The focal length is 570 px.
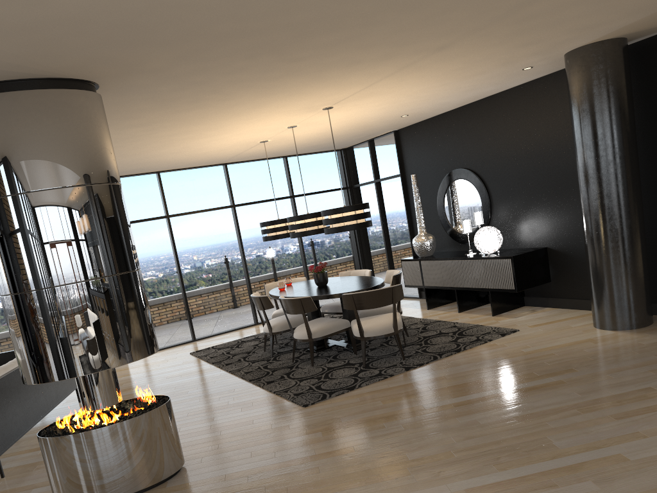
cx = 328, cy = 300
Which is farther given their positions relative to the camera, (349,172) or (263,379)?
(349,172)

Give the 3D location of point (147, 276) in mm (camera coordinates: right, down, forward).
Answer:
(-2815, -371, 8828)

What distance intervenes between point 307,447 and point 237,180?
6269mm

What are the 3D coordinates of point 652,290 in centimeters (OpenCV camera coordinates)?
(339, -11, 592)

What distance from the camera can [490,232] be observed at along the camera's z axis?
707 centimetres

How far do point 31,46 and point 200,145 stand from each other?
4155 millimetres

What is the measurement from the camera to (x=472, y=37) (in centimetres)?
427

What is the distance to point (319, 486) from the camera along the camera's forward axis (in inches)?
138

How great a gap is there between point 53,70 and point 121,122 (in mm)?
1711

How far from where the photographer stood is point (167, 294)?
8978 mm

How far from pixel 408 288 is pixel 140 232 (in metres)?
4.44

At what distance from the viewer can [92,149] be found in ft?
11.9

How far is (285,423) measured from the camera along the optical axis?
15.4 ft

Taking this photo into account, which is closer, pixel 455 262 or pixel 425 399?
pixel 425 399

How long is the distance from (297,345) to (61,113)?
449 centimetres

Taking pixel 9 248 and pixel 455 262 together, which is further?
pixel 455 262

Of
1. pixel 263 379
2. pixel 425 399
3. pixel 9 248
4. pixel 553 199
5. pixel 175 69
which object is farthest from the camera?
pixel 553 199

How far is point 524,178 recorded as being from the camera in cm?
702

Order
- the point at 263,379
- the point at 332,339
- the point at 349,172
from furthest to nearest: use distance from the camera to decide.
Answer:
the point at 349,172 → the point at 332,339 → the point at 263,379

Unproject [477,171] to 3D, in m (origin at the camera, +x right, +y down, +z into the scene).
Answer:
(2.01, -1.76, 7.68)

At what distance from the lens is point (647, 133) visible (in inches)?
220

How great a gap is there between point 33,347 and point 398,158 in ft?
21.9

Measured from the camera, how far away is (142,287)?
12.9ft
